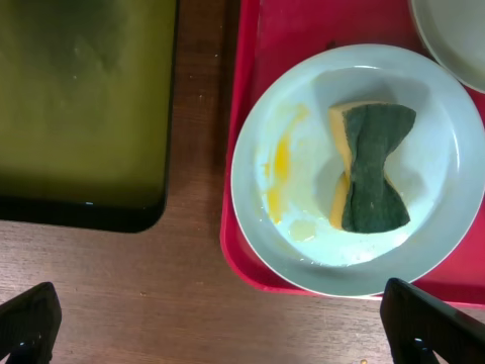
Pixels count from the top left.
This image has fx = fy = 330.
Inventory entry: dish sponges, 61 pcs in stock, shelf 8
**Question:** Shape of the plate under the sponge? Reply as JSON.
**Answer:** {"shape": "round"}

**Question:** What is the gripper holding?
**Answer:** Nothing

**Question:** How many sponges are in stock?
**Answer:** There are 61 pcs in stock.

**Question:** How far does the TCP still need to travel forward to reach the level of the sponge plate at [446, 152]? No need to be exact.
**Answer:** about 7 inches

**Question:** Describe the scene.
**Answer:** A pale round plate with yellow smears and a green and yellow sponge sits on a red tray, with part of another pale dish at the top right. To the left is a dark-rimmed container or tray with an olive-coloured inside. Everything rests on a brown wooden surface, and dark gripper tips show at the bottom corners.

